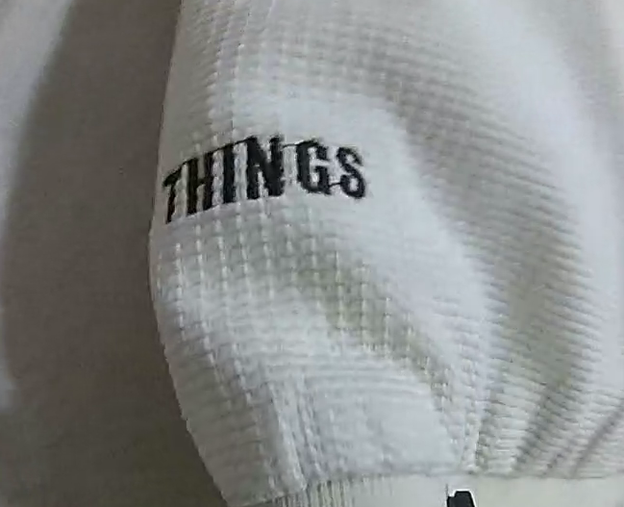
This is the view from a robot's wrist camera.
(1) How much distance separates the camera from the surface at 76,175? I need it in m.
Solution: 0.150 m.
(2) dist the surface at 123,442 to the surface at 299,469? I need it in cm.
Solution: 8.2 cm.
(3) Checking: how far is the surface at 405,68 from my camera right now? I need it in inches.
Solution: 4.9 in.
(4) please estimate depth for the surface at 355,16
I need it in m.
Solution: 0.122 m.
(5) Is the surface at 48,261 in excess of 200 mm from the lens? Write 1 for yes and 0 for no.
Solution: 0
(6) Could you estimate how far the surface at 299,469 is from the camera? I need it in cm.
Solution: 8.6 cm.
